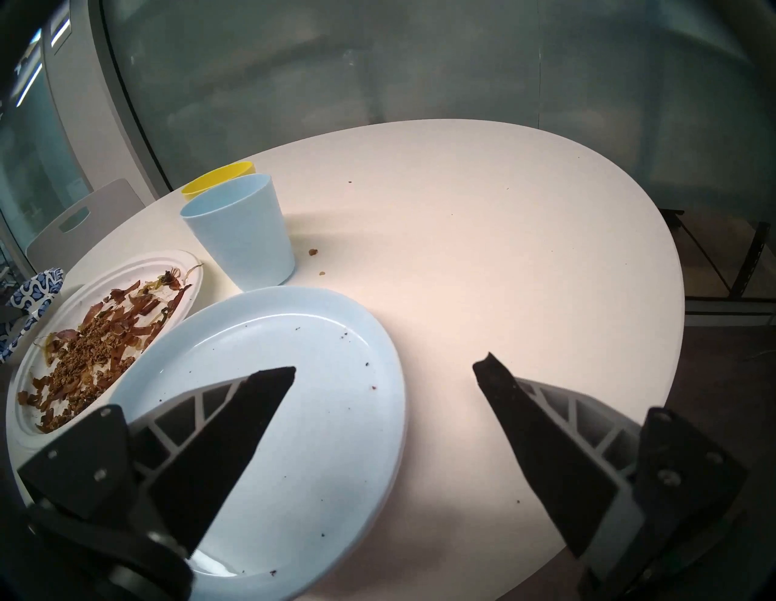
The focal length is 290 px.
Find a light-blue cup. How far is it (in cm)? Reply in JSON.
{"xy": [235, 217], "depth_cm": 19.9}
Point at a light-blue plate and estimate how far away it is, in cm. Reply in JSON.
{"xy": [313, 487], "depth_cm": 12.6}
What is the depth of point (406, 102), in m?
0.739
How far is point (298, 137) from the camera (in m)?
0.881
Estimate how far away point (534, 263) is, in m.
0.219
